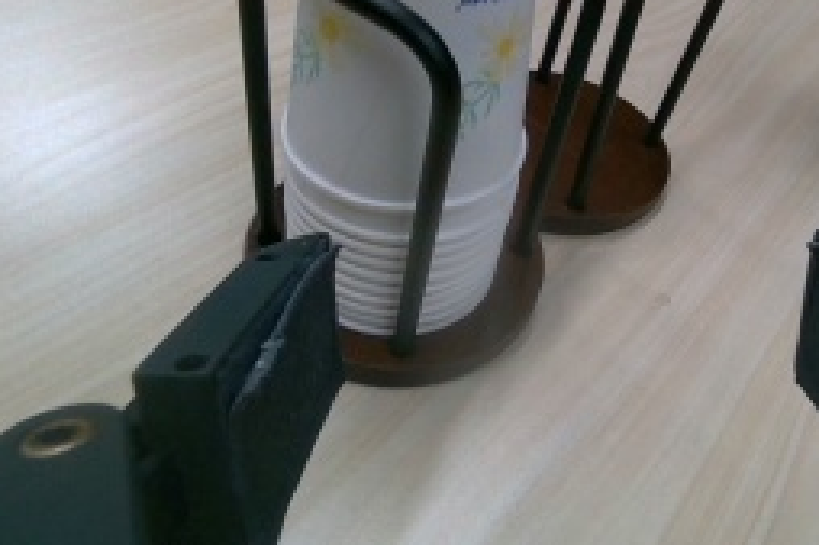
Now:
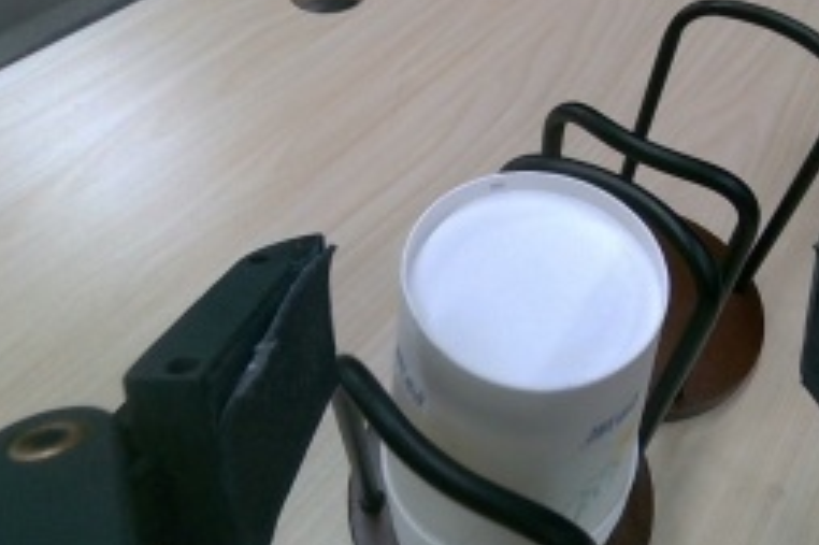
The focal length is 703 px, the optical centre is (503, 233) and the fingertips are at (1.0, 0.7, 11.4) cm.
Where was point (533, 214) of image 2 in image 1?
out of view
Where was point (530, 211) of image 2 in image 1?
out of view
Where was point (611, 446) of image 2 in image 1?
[491, 44]
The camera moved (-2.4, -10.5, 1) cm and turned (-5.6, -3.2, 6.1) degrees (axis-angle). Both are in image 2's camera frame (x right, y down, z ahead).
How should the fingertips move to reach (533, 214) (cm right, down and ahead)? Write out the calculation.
Match in image 1: out of view, so can't triangulate
Estimated depth ≈ 16.4 cm
Right of the camera = (x - centre x) · depth / focal length = (533 - 503) · 16.4 / 703 = 0.7 cm
Down from the camera = (y - centre y) · depth / focal length = (214 - 233) · 16.4 / 703 = -0.4 cm
From the fingertips = (right, down, depth) - fingertips = (0.7, -0.4, 16.4) - (1.0, 0.7, 11.4) = (-0.3, -1.1, 5.0) cm
Between the fingers? no
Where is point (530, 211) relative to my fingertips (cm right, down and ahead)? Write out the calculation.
Match in image 1: out of view, so can't triangulate
Estimated depth ≈ 16.4 cm
Right of the camera = (x - centre x) · depth / focal length = (530 - 503) · 16.4 / 703 = 0.6 cm
Down from the camera = (y - centre y) · depth / focal length = (211 - 233) · 16.4 / 703 = -0.5 cm
From the fingertips = (right, down, depth) - fingertips = (0.6, -0.5, 16.4) - (1.0, 0.7, 11.4) = (-0.4, -1.2, 5.0) cm
Between the fingers? no
